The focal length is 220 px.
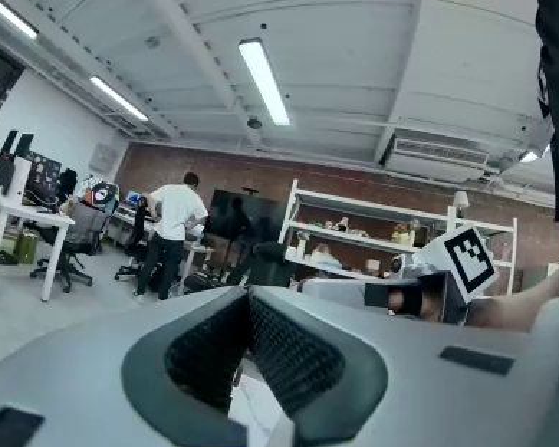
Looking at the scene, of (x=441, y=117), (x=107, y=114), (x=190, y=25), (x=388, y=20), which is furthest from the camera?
(x=107, y=114)

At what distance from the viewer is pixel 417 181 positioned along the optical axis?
349.9 centimetres

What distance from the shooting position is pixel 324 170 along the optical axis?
385.4 centimetres

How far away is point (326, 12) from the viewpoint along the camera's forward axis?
4.380 ft

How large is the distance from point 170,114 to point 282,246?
369.9cm

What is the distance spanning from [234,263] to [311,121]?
2629mm

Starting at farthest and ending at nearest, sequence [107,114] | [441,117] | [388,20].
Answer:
[107,114], [441,117], [388,20]

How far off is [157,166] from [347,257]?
4.483 m

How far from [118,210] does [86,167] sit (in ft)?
5.713

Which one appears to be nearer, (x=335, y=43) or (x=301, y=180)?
(x=335, y=43)

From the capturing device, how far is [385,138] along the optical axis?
2.838 m

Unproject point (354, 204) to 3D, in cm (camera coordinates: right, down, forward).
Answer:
(102.2, -23.5, 295.9)

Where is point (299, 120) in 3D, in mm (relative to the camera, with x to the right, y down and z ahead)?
(350, -1599, 3168)

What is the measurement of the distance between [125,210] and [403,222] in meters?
5.030

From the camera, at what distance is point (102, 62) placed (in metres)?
2.235

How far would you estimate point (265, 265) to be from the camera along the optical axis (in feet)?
7.707

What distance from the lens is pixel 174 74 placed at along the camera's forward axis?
8.199 ft

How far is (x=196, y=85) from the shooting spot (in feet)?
8.938

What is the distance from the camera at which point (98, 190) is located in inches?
80.48

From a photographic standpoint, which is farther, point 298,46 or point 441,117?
point 441,117

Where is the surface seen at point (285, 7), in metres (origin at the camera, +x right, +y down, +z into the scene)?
(0.125, -1.845, 1.346)

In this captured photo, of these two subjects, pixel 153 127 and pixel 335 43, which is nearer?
pixel 335 43

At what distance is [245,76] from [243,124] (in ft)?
3.079
